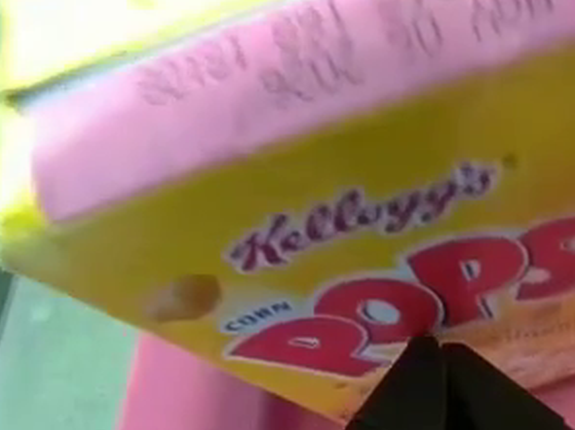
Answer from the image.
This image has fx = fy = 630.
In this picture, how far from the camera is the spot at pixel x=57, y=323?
About 1386 mm.
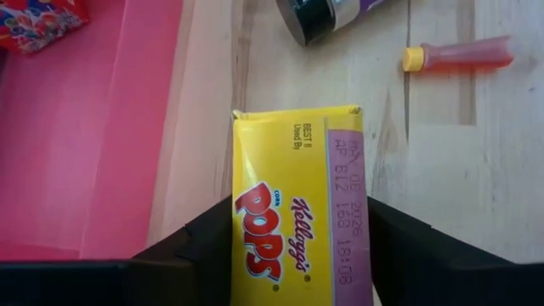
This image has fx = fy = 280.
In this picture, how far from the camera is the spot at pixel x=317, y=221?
About 72 mm.
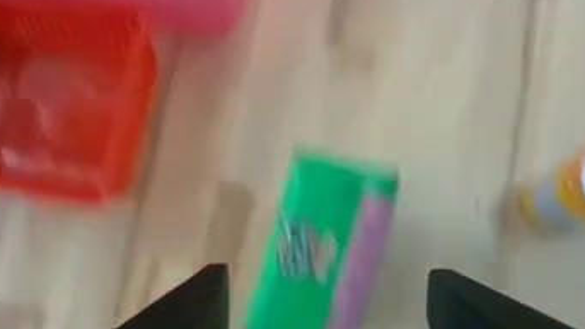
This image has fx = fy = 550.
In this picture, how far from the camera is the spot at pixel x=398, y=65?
About 336 mm.
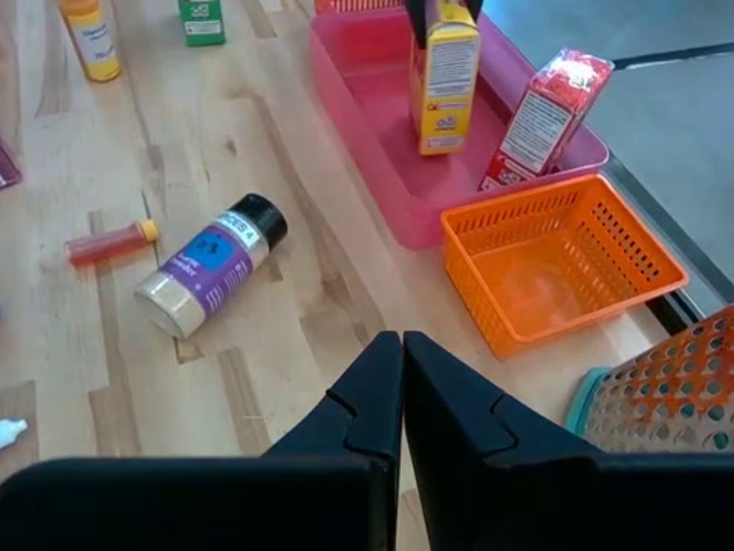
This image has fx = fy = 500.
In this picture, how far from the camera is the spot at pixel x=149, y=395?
About 321 mm.
